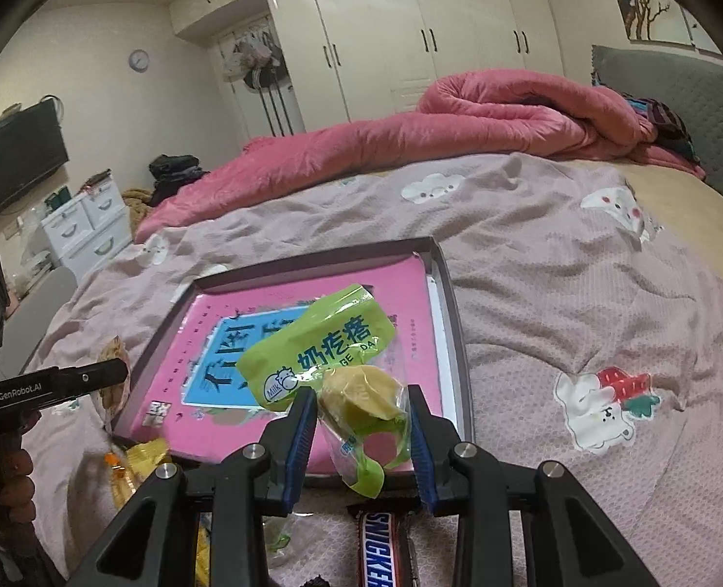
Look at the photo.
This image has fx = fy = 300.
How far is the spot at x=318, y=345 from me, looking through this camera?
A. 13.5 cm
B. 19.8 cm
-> A. 13.5 cm
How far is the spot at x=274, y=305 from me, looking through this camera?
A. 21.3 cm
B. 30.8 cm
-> B. 30.8 cm
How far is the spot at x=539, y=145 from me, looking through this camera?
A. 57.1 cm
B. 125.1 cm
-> A. 57.1 cm
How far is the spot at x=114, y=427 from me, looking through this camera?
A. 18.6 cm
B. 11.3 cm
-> A. 18.6 cm
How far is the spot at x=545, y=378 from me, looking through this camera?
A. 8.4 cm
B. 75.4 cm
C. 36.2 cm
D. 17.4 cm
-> D. 17.4 cm
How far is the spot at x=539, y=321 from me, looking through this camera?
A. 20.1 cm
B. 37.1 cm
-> A. 20.1 cm
